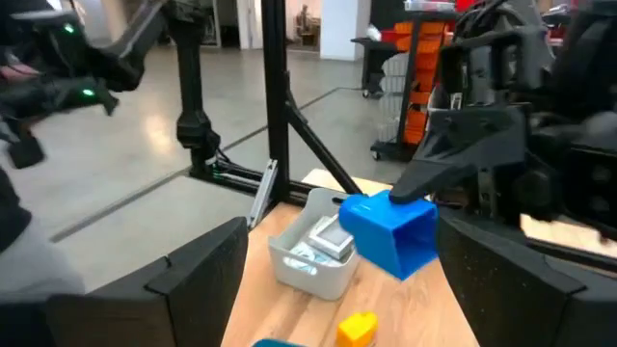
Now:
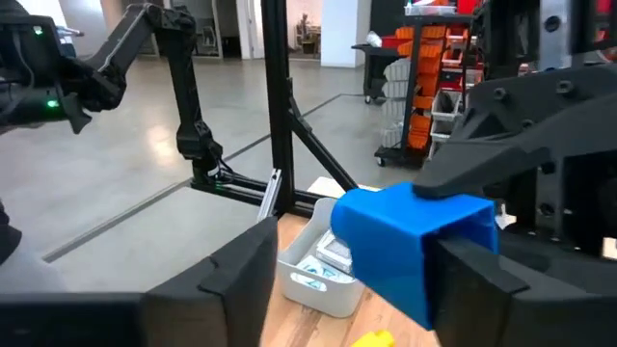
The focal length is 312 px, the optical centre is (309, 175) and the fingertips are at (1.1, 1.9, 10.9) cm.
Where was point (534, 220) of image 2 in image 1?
[479, 203]
